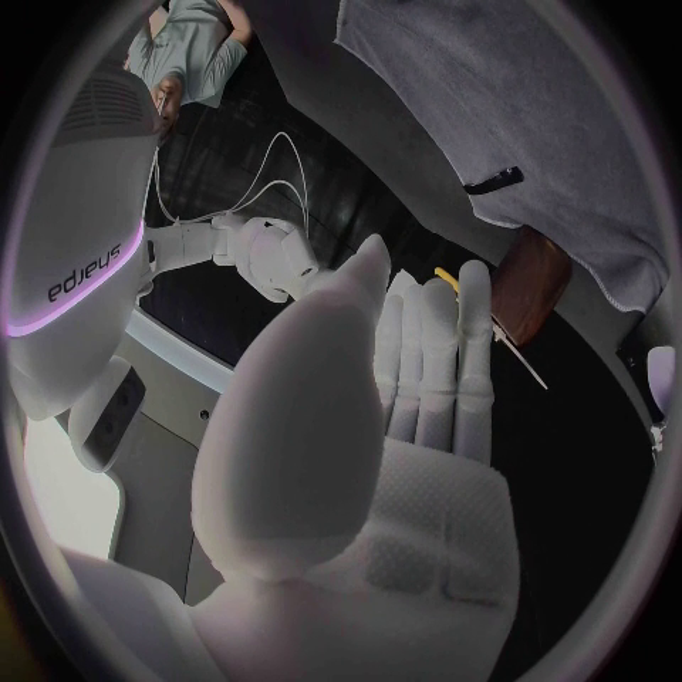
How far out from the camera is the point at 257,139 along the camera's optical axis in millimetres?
810

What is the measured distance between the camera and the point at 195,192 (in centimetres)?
87.2

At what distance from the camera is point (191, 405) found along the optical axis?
1197 millimetres

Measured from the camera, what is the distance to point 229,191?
93.5 cm

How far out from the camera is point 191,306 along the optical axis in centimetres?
114.9

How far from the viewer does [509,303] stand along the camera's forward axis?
0.529 feet

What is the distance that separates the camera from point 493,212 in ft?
0.637

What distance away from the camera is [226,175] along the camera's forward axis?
2.878 feet

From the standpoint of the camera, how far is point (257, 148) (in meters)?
0.839

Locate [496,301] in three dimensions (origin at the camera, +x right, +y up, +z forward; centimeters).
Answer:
(17.1, 3.7, 17.3)
